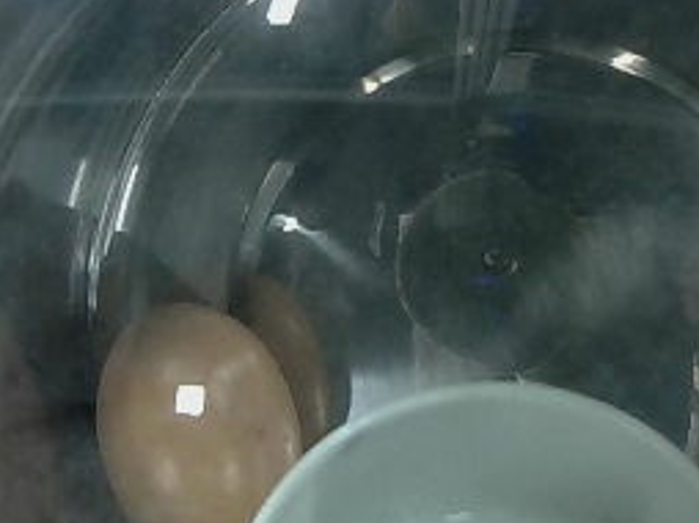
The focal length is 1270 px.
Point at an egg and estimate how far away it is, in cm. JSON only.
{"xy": [202, 433], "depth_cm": 26.3}
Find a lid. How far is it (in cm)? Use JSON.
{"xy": [598, 37], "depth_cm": 28.1}
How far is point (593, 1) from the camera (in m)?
0.274
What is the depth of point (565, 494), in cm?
16.0
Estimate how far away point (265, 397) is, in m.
0.270
